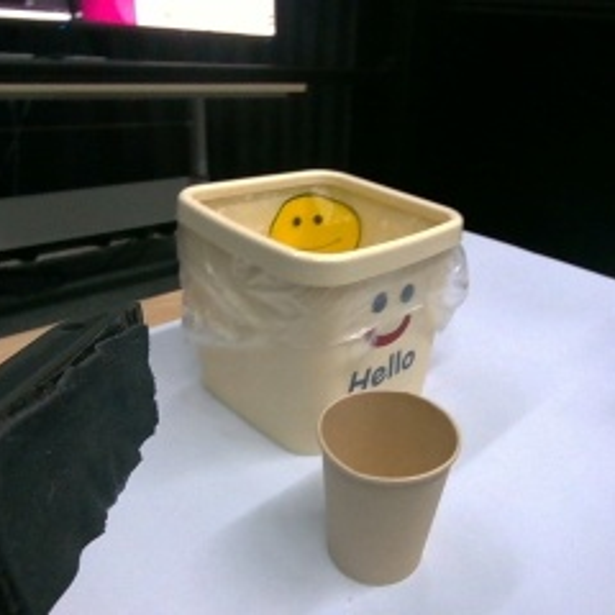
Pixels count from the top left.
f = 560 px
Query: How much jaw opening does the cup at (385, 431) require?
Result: 5.5 cm
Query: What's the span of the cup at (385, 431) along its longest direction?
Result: 10.0 cm
